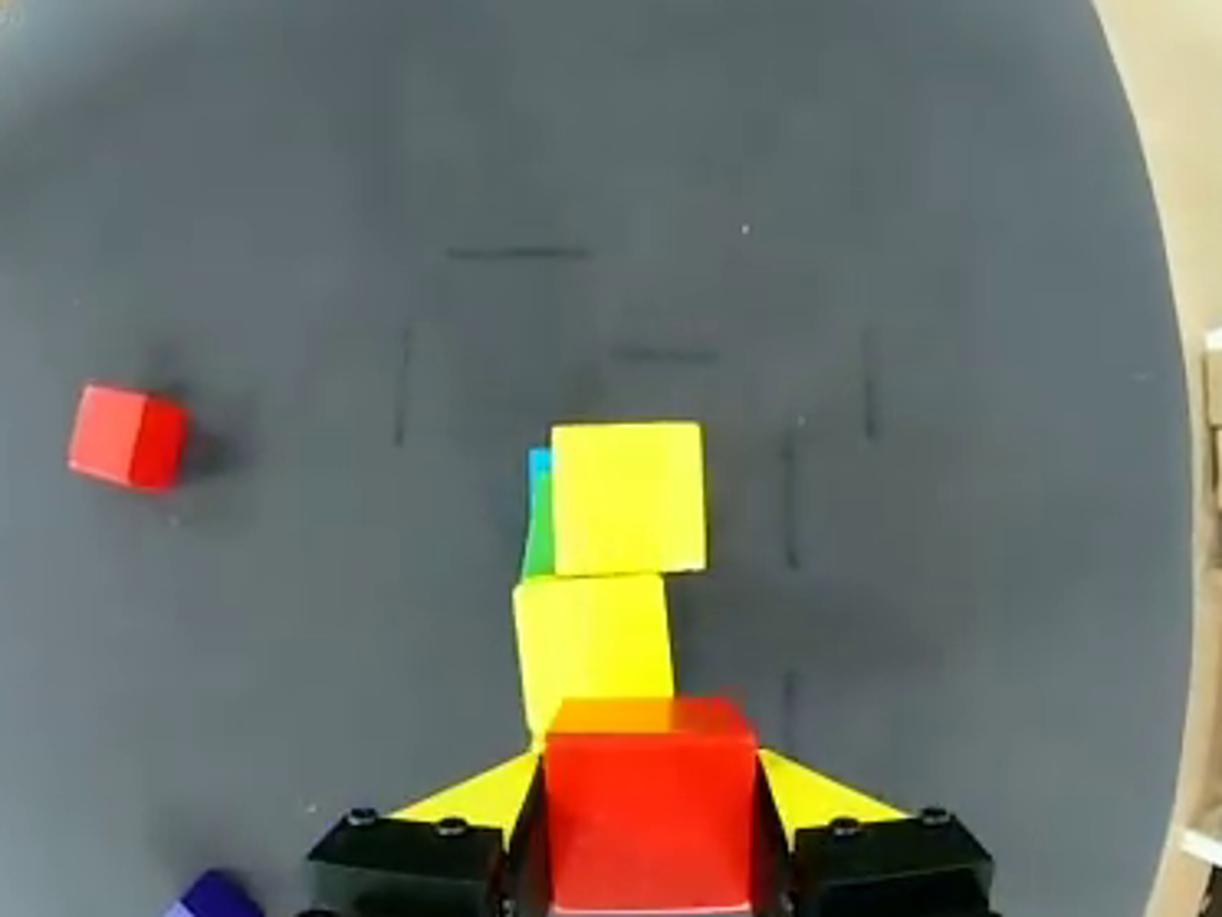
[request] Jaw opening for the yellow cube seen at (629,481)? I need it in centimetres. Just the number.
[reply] 2.9
